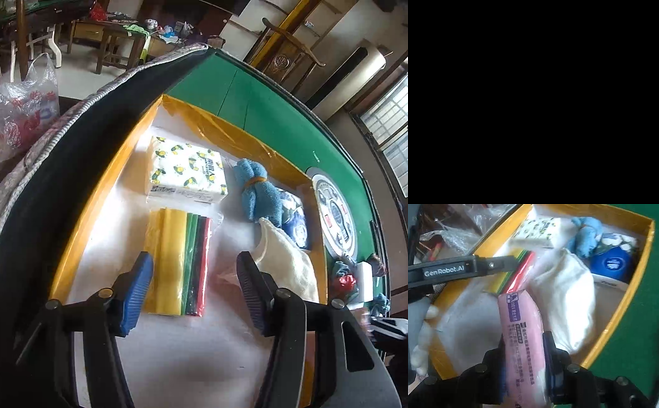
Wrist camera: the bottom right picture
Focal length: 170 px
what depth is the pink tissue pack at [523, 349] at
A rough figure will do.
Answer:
About 9 cm.
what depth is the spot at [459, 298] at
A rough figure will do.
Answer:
About 25 cm.
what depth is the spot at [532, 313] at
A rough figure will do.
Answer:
About 10 cm.
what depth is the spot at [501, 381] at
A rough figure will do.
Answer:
About 8 cm.
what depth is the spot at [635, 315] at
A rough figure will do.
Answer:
About 15 cm.
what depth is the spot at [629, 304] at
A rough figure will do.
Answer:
About 15 cm.
